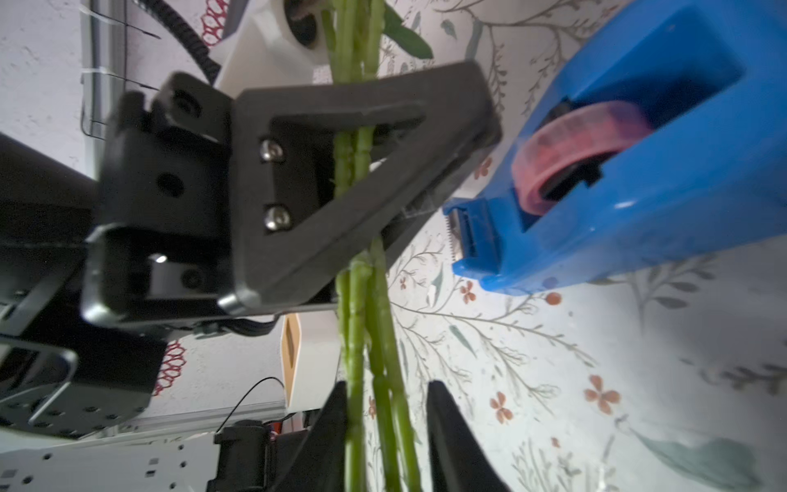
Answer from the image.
How far left or right, up or down, and forward or back must the fingertips move to reach the blue tape dispenser (millimetres)? Right by 61 mm, up by 71 mm, forward by 5 mm.
